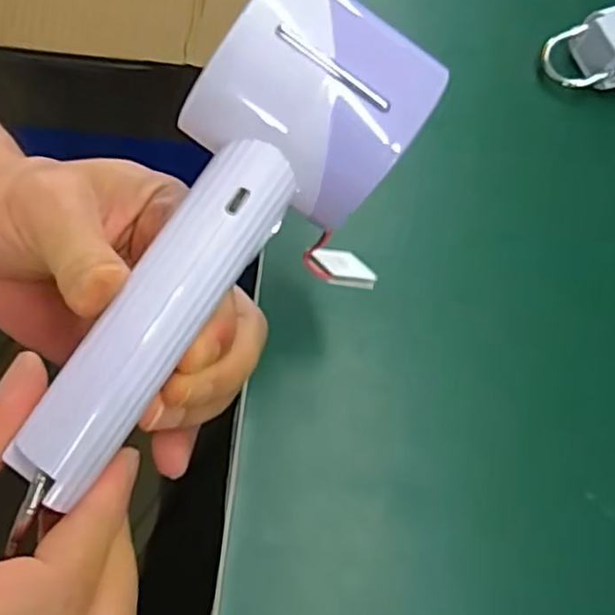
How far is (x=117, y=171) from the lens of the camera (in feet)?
0.837

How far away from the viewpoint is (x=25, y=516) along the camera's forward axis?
0.191 metres

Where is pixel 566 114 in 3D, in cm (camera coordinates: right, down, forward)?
(13.2, -10.2, 37.3)

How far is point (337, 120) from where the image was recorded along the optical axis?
0.188 meters

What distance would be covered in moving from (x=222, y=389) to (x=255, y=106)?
9.0cm

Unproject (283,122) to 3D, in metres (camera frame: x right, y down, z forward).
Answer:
(-0.008, -0.054, 0.198)

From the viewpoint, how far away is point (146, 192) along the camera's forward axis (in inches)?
9.98

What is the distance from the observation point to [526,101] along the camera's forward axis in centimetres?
37.4

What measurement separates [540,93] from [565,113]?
0.016 metres

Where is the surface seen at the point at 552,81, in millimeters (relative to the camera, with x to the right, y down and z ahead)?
(127, -122, 377)

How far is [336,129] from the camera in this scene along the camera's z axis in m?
0.192

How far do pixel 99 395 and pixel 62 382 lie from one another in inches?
0.44

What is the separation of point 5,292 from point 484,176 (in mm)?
226

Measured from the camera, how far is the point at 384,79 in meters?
0.194

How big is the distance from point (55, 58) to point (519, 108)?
1.117 ft

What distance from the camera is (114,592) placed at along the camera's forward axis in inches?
7.34

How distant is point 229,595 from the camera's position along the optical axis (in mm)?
244

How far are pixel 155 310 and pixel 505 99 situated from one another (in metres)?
0.255
